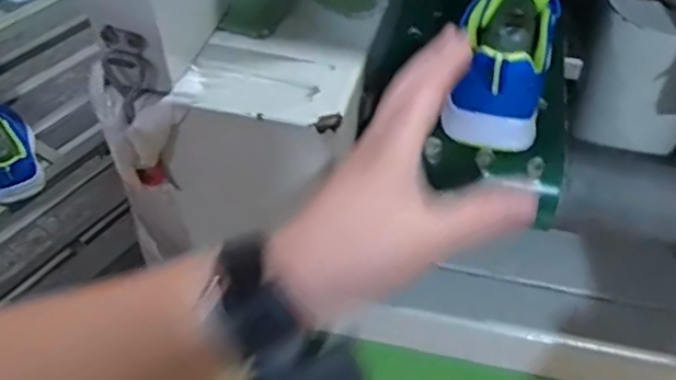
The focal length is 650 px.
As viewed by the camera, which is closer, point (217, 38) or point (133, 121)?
point (133, 121)

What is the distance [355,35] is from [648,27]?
216 mm

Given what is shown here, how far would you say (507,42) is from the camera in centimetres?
38.8

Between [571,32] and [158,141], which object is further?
[571,32]

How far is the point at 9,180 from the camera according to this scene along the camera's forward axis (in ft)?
2.906

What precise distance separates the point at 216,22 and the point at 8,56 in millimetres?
834

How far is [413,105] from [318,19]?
14.1 cm

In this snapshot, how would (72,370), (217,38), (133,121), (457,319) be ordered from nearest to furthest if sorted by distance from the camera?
(72,370) < (133,121) < (217,38) < (457,319)

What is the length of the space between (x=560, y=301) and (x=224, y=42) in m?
0.311

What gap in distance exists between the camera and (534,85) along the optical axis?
0.397m

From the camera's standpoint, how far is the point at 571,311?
1.598 ft

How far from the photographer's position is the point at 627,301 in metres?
0.489

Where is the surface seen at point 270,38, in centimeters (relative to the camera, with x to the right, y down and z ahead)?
(-4.4, -10.0, 43.0)

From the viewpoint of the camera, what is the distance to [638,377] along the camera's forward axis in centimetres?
47.1

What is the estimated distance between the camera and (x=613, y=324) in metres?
0.478

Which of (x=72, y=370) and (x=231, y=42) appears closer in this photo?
(x=72, y=370)

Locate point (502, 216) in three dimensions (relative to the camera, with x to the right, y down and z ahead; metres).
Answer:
(0.082, 0.013, 0.321)

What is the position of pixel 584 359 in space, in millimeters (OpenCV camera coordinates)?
(183, 126, 474)

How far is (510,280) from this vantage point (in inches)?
19.84

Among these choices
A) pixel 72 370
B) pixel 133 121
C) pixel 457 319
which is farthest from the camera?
pixel 457 319

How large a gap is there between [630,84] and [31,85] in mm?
940

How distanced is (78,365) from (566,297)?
34.9 cm

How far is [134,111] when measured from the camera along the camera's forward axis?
1.274 ft
